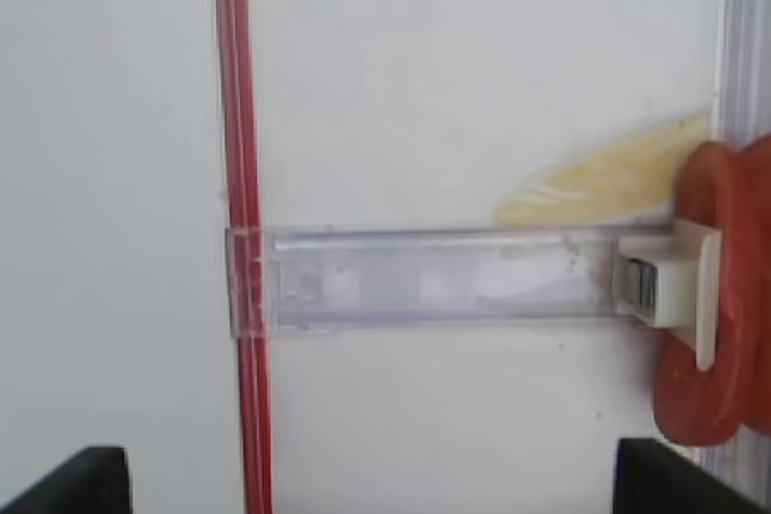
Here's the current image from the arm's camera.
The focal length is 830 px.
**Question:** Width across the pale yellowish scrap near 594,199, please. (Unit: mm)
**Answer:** about 23 millimetres

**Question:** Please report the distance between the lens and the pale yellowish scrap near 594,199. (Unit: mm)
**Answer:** about 286 millimetres

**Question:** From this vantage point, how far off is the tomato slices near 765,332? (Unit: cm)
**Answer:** about 25.3 centimetres

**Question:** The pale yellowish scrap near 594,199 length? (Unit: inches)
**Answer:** about 2.6 inches

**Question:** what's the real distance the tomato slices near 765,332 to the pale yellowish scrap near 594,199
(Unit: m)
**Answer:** about 0.070 metres

